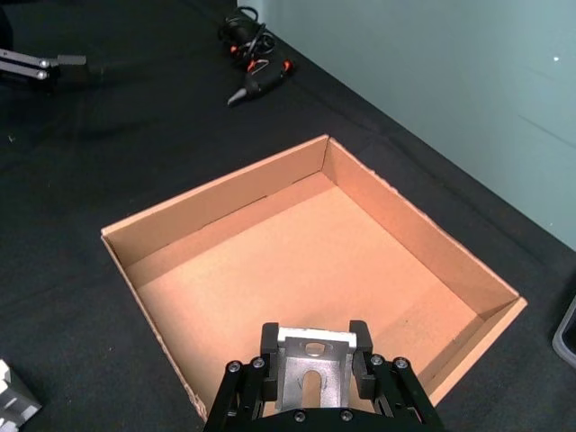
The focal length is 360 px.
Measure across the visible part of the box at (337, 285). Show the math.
True size ≈ 21.1 cm
Edge pixels: (169, 359), (449, 237)
Size in the image = √((449 - 169)² + (359 - 237)²) = 305 px
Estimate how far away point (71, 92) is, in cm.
38.4
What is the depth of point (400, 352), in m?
0.239
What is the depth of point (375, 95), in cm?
77.7
